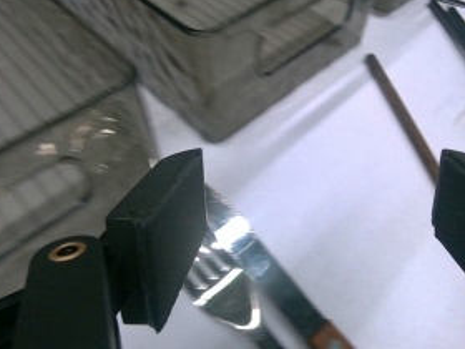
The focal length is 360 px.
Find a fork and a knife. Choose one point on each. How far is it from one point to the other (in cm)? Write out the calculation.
Fork: pixel (220, 288), depth ≈ 16.0 cm
Knife: pixel (230, 226), depth ≈ 17.7 cm
Gap in the image plane ≈ 2.4 cm
Depth gap = 17.7 − 16.0 = 1.7 cm
Distance = √(gap in the image plane² + depth gap²) = √(2.4² + 1.7²) = 2.9 cm
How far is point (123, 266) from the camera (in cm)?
6.8
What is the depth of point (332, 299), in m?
0.163
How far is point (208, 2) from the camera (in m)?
0.298
